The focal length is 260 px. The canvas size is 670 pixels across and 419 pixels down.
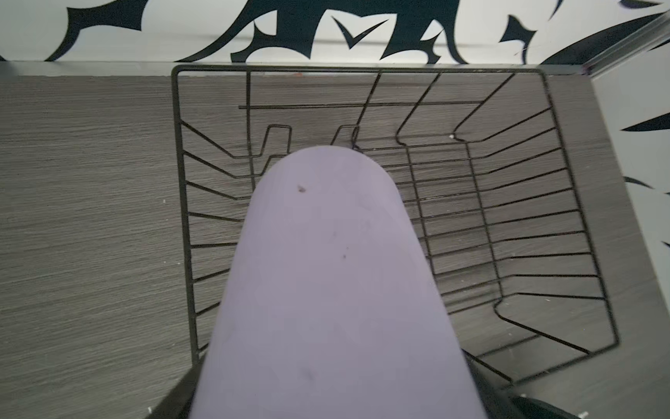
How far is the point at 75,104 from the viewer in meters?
0.303

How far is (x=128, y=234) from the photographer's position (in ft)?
0.974

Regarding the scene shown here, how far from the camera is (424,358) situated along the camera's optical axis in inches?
2.22

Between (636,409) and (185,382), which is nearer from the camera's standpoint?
(185,382)

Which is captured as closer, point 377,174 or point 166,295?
point 377,174

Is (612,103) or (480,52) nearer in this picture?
(480,52)

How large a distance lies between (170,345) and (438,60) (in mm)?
584

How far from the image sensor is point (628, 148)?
0.577m

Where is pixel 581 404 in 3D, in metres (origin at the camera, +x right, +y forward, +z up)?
(0.392, 0.424, -0.292)

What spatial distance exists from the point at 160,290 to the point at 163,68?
0.900ft

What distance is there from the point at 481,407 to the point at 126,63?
0.474 m

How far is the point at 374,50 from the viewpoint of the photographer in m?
0.427

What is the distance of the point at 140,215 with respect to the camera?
0.994ft

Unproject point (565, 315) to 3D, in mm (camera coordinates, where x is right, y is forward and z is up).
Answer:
(387, 444, -167)

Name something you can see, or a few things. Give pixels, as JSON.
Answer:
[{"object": "lilac tumbler", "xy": [332, 305]}, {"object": "black wire dish rack", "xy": [352, 72]}]

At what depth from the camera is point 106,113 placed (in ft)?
1.017

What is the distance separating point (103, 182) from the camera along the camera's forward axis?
0.298 m

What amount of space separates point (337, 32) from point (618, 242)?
0.630 m
